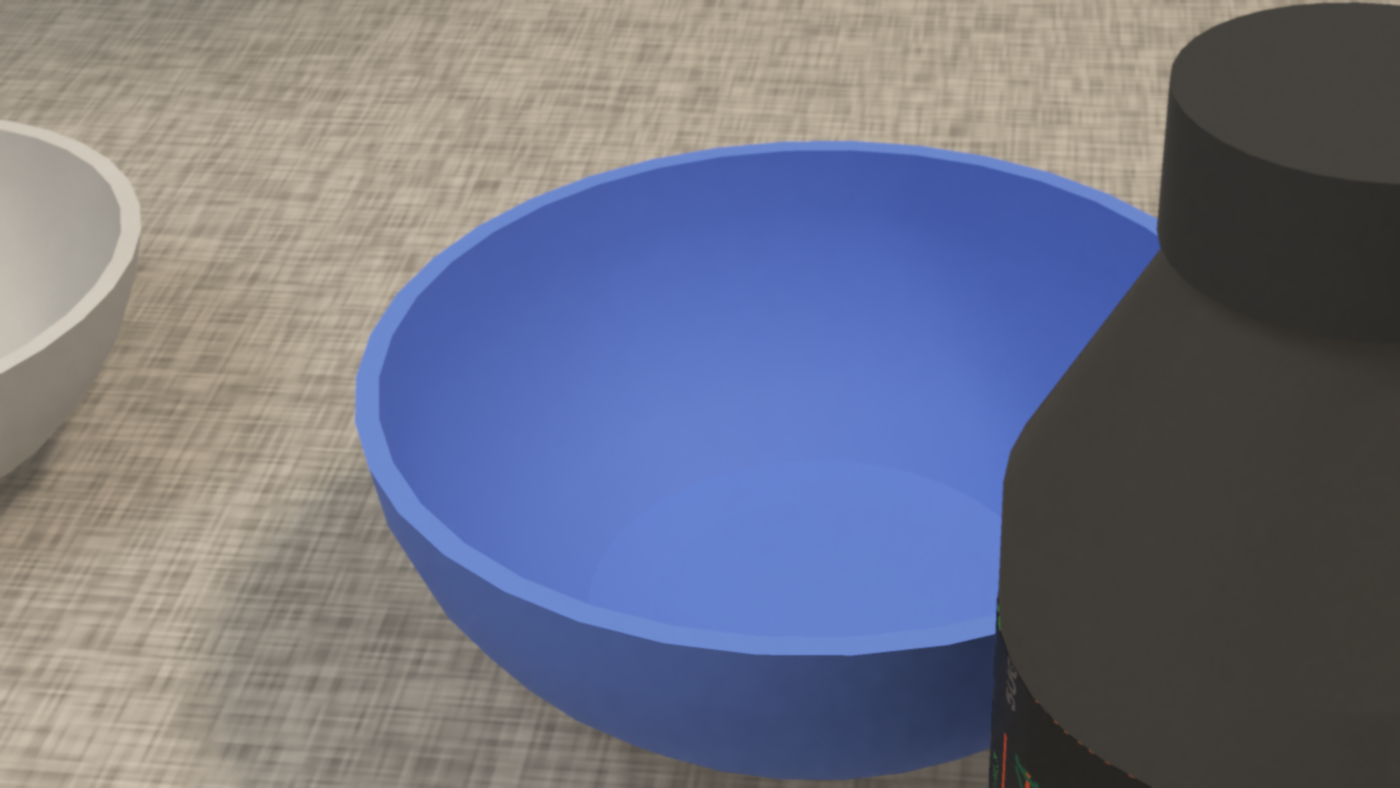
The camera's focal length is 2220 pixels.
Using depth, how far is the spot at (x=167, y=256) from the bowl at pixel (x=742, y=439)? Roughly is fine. 5 in
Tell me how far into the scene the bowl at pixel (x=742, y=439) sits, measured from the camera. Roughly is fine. 13 in
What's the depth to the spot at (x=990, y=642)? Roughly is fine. 9 in
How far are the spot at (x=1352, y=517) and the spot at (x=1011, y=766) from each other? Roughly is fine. 2 in
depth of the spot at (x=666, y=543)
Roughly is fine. 13 in
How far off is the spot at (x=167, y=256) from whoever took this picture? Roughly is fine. 16 in
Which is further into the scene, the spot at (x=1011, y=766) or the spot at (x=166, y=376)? the spot at (x=166, y=376)
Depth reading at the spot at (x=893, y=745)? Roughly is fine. 10 in
